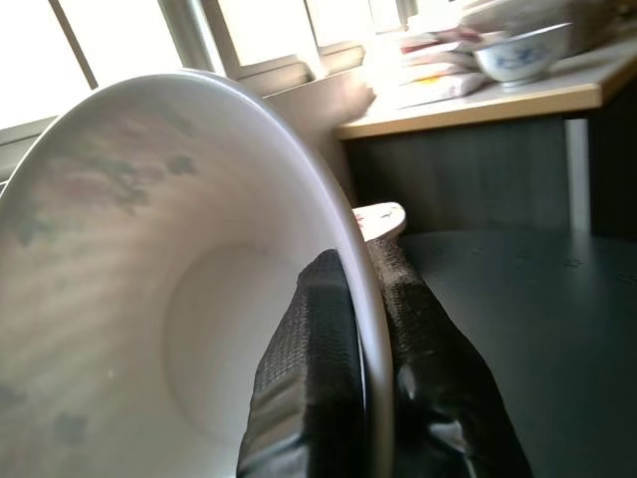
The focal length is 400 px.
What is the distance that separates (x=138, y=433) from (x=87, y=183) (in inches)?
3.17

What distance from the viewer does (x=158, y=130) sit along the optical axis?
0.102m

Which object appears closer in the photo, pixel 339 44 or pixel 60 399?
pixel 60 399

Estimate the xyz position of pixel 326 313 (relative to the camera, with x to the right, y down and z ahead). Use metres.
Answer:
(0.001, 0.012, 0.062)

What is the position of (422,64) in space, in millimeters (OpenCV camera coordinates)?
(169, -277, 652)

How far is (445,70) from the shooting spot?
61.8 centimetres

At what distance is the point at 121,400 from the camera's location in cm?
13.4

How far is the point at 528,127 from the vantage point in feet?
1.547

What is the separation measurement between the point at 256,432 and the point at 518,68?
585 millimetres

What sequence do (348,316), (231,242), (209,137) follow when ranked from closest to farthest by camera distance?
(348,316) → (209,137) → (231,242)

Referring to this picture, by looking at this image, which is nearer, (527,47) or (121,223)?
(121,223)

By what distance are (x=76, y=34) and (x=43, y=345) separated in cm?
51.9

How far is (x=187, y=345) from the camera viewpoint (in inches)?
5.38

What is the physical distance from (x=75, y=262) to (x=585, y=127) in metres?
0.489

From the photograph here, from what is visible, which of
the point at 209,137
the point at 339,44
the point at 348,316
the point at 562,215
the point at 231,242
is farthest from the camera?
the point at 339,44

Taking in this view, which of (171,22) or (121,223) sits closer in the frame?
(121,223)

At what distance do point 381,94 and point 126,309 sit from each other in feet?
2.217

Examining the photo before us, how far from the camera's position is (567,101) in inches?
16.80

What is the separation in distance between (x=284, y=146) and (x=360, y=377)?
0.040 meters

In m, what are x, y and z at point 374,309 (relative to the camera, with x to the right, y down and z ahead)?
(0.008, 0.011, 0.061)

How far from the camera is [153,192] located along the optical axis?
126 mm

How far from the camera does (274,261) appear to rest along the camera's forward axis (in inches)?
4.74

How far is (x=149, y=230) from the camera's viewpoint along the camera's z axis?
13.5 cm
